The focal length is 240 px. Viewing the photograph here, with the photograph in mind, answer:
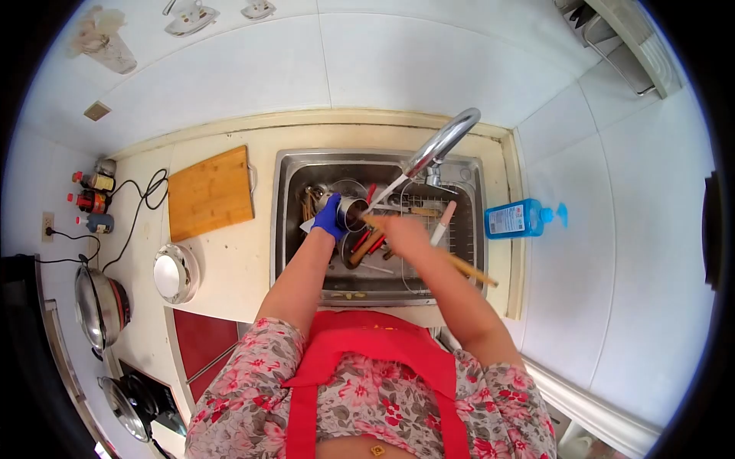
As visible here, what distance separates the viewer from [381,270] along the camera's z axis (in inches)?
31.64

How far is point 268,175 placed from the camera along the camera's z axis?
2.016 feet

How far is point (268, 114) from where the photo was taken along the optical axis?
582 mm

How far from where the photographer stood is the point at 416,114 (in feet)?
1.971

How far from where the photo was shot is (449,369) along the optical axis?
0.806ft

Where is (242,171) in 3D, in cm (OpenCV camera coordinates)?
(-34.3, -17.4, 60.5)

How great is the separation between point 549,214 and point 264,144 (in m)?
0.784

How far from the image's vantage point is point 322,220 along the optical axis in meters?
0.508

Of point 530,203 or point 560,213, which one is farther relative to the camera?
point 530,203

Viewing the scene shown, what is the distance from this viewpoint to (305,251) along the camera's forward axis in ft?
1.424

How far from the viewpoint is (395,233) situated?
0.429 m

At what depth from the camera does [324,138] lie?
63.5 centimetres

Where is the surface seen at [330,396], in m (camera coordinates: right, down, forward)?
(-0.031, 0.163, 0.190)

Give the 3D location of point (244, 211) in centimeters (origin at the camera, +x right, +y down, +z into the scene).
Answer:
(-32.6, -5.7, 60.3)

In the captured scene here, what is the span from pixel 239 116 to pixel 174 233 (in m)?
0.426

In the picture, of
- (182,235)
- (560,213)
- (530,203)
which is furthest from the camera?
(182,235)

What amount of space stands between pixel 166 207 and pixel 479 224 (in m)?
1.014

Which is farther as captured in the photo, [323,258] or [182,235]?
[182,235]

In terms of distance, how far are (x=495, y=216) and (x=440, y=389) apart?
512mm

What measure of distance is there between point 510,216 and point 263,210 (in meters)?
0.656

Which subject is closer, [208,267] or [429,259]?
[429,259]

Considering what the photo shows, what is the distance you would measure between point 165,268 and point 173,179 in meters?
0.310

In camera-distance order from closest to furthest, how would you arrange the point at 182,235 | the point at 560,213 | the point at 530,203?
the point at 560,213
the point at 530,203
the point at 182,235
